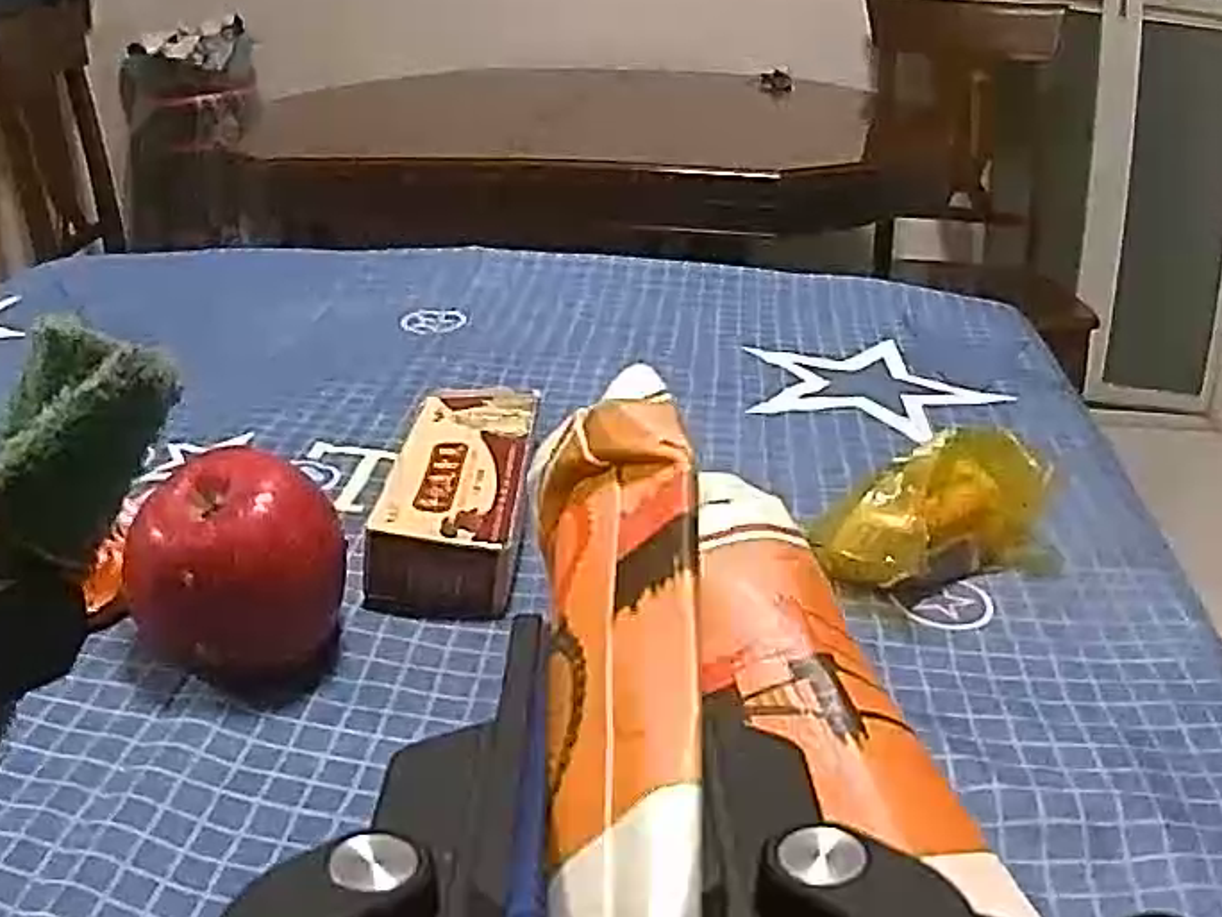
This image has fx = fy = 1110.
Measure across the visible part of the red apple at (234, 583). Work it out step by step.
Actual size ~ 7.5 cm
Opposite edges: (234, 445), (234, 678)
Apparent size = 678 - 445 = 233 px
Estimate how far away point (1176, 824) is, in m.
0.267
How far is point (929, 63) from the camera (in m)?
1.988
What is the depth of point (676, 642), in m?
0.098
